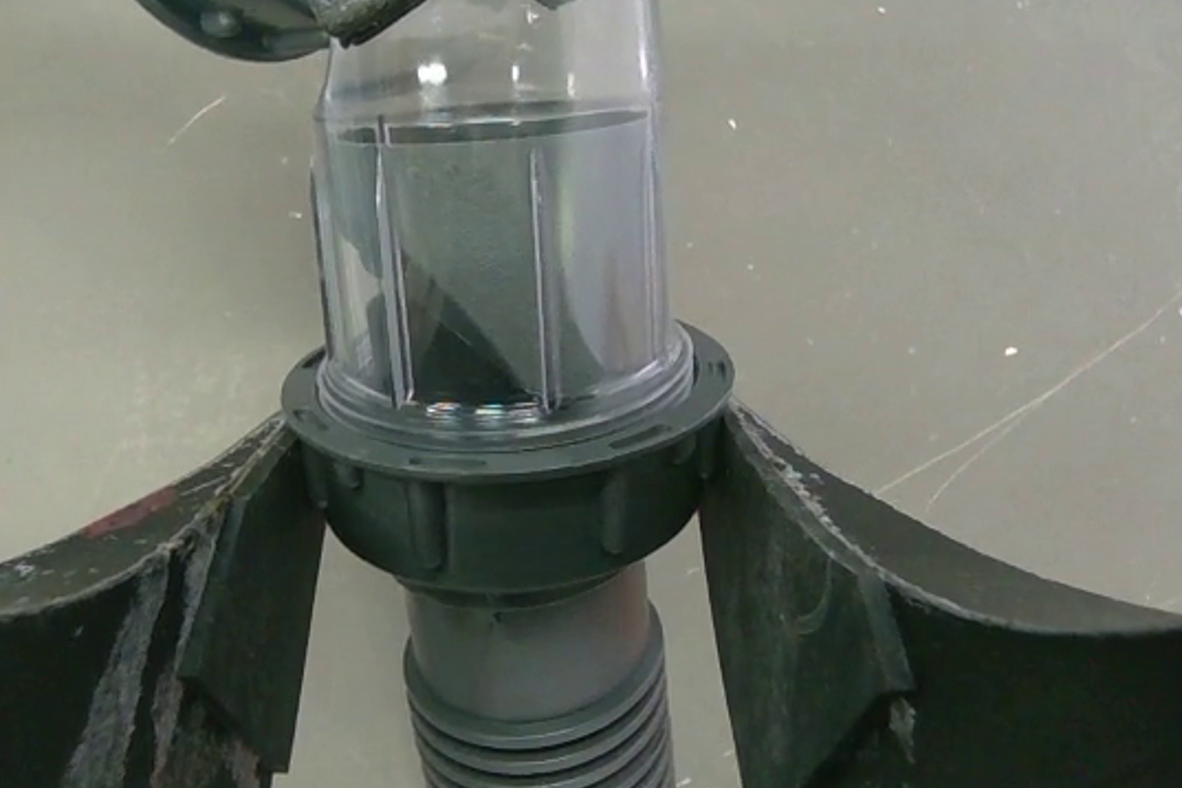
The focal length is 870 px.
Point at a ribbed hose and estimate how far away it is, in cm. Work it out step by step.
Location: (597, 760)
Opposite edges: (417, 735), (667, 713)
Span in the image = sqrt((667 - 417)^2 + (735 - 713)^2) = 251 px
Real span ≈ 4.2 cm
Depth = focal length * real span / span in the image = 870 * 4.2 / 251 = 14.6 cm
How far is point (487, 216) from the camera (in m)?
0.106
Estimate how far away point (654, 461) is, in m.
0.118
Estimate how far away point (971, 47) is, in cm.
41.8
